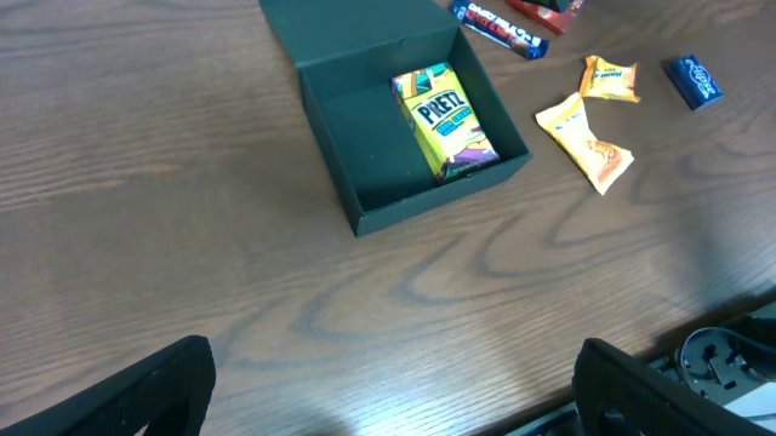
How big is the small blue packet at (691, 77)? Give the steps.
Physical size ≈ 7.8 cm
Edge pixels: (678, 59), (709, 103)
Size in pixels = √((709 - 678)² + (103 - 59)²) = 54 px
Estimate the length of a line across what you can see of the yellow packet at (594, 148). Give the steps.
Physical size ≈ 11.8 cm
Edge pixels: (557, 106), (618, 175)
Size in pixels = √((618 - 557)² + (175 - 106)²) = 92 px
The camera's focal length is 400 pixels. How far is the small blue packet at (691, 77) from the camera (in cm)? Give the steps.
Depth = focal length · physical size / size in pixels = 400 · 7.8 / 54 = 57.8 cm
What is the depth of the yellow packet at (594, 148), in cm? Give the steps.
Depth = focal length · physical size / size in pixels = 400 · 11.8 / 92 = 51.3 cm
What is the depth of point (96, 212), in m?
0.424
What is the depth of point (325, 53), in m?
0.425
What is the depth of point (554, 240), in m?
0.478
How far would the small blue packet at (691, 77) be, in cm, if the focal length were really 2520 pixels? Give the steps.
Depth = focal length · physical size / size in pixels = 2520 · 7.8 / 54 = 364.0 cm
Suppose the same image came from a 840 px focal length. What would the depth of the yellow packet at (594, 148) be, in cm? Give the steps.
Depth = focal length · physical size / size in pixels = 840 · 11.8 / 92 = 107.7 cm
